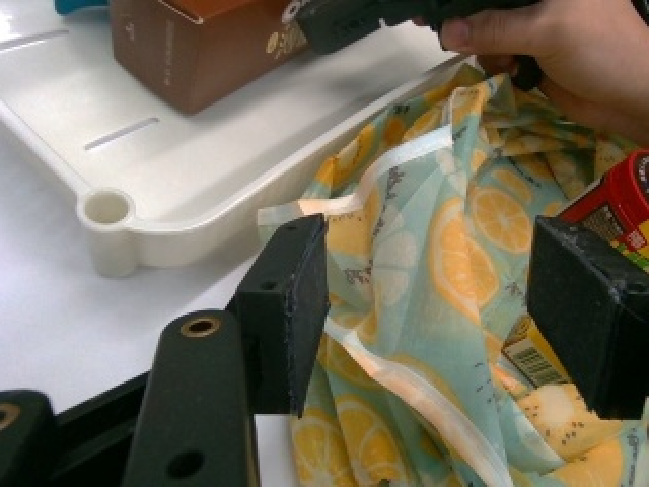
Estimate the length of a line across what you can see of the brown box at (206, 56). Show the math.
True size ≈ 9.0 cm
Edge pixels: (116, 56), (291, 56)
Size in the image = 291 - 116 = 175 px
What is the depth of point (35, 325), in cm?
15.2
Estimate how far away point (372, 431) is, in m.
0.149
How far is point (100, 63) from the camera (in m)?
0.211
